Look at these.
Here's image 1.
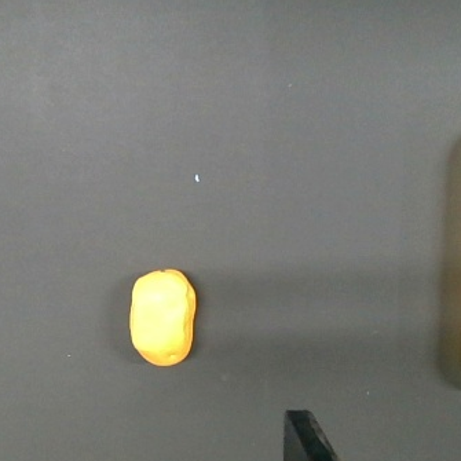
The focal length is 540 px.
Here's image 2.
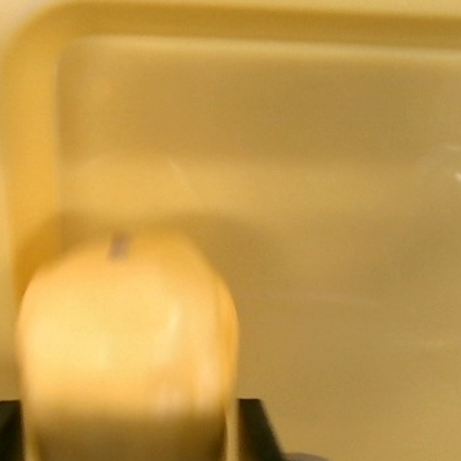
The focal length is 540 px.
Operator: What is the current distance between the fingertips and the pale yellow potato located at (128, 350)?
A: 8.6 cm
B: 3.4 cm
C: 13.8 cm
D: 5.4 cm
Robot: D
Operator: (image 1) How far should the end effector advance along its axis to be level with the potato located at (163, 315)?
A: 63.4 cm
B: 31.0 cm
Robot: B
